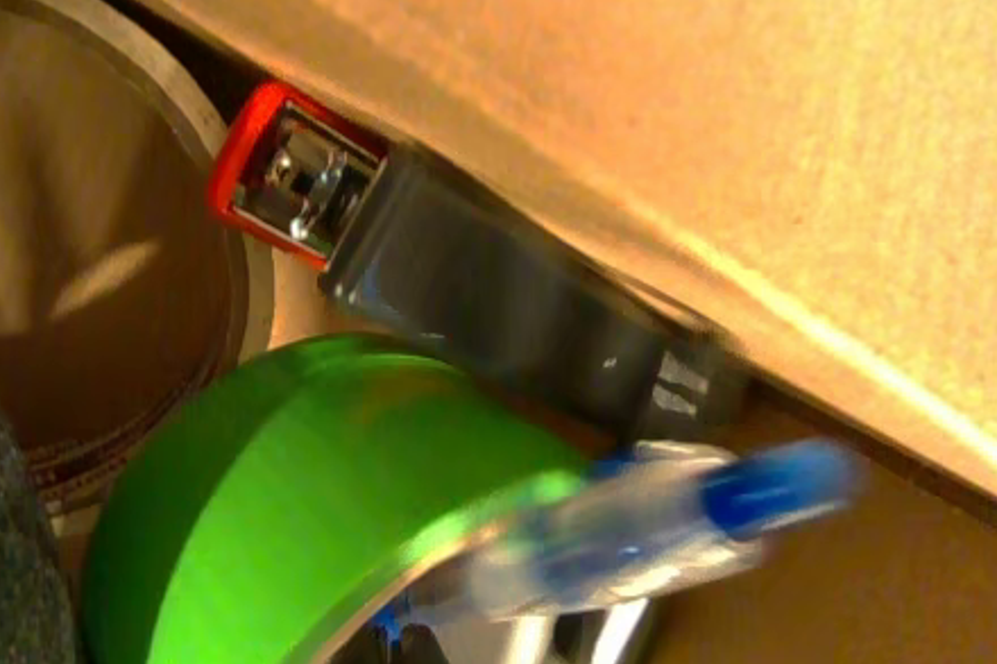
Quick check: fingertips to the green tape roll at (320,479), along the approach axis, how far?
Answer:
8 mm or so.
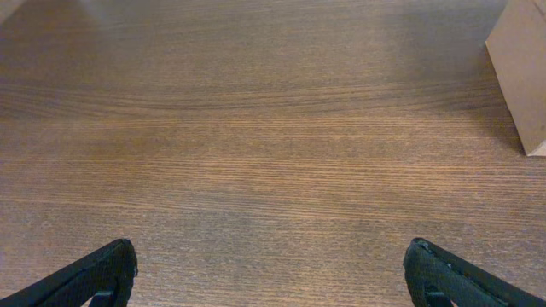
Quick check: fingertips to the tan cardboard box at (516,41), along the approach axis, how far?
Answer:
165 mm or so.
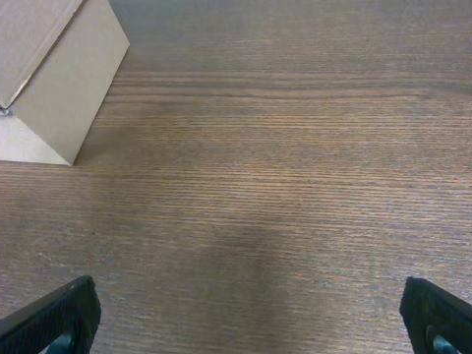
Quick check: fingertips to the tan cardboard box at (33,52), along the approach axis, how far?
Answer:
131 mm or so.
